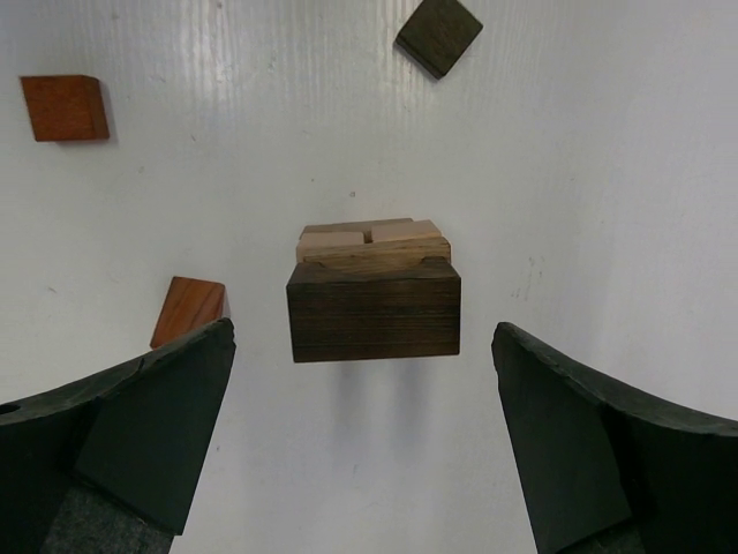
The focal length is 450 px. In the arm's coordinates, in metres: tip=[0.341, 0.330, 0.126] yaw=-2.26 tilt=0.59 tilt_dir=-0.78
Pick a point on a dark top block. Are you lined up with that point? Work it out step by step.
Dark top block: pixel (374, 309)
Where the gripper would land: (361, 322)
Offset right in the image: about 0.004 m
Offset up in the image: about 0.005 m
Image right, in the arm's axes = (cos(yaw), sin(yaw)) = (cos(-2.26), sin(-2.26)) = (-0.636, -0.772)
Image up, in the arm's axes = (-sin(yaw), cos(yaw)) = (0.772, -0.636)
Move = offset right * image right + offset up * image up = 0.004 * (-0.636, -0.772) + 0.005 * (0.772, -0.636) = (0.001, -0.006) m
Goal = tip + move = (0.341, 0.330) + (0.001, -0.006) = (0.342, 0.324) m
Distance to move = sqrt(0.001^2 + (-0.006)^2) = 0.006 m
Lined up (within 0.02 m)? 0.006 < 0.02, so yes
